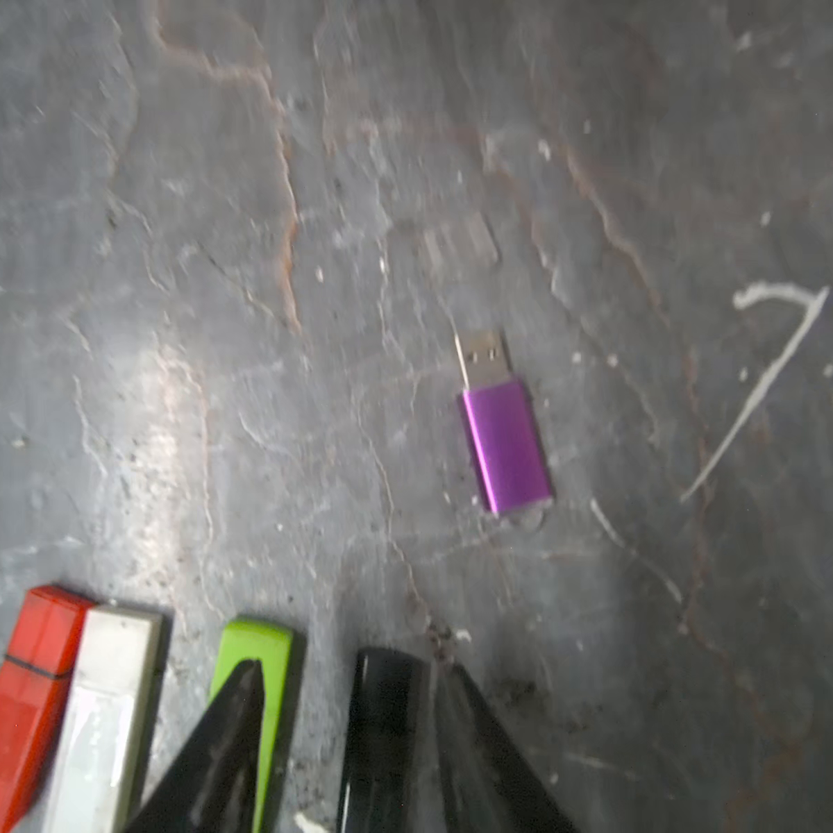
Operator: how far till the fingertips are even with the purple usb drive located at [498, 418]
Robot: 4.9 centimetres
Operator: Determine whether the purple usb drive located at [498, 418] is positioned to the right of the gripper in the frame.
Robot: Yes
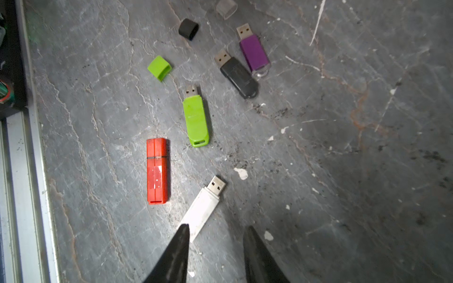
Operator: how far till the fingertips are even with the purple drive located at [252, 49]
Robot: 10.6 centimetres
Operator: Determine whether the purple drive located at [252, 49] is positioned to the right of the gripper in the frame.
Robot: Yes
